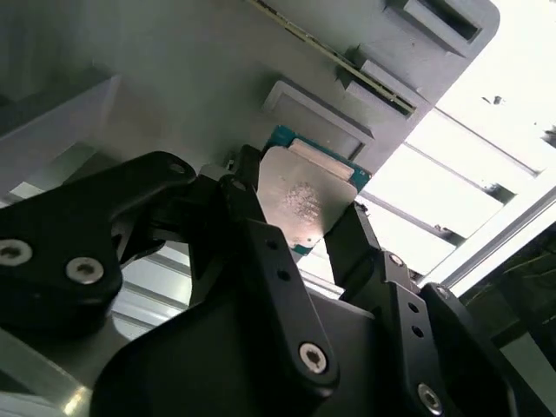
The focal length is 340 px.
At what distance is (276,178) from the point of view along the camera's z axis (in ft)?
0.455

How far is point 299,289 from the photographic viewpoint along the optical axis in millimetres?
76

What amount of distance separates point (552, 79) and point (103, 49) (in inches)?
8.73

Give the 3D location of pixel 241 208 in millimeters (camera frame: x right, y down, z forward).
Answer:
(-10, 1, 97)

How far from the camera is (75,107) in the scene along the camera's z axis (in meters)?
0.144

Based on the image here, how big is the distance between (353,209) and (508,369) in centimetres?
7.5

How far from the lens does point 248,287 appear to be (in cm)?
7.6

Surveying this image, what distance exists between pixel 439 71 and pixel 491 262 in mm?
145

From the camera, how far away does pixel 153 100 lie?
0.176 meters

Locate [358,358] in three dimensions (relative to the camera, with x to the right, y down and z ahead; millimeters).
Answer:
(18, 33, 75)

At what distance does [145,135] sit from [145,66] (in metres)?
0.036

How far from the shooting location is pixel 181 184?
0.100m

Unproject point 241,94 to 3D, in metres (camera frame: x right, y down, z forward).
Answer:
(-0.018, -0.057, 0.173)

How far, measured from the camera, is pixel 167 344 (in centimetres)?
6.0

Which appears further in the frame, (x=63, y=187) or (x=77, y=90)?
(x=77, y=90)

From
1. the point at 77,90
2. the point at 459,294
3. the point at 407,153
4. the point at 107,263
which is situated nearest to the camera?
the point at 107,263

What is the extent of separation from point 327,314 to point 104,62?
0.525 ft

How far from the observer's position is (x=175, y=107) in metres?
0.177

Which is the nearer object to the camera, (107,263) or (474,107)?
(107,263)

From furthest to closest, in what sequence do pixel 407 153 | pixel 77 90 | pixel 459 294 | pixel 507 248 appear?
pixel 459 294 → pixel 507 248 → pixel 407 153 → pixel 77 90

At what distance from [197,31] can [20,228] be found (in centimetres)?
12.8

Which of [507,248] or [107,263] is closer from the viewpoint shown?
[107,263]

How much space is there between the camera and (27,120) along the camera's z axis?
0.383 feet
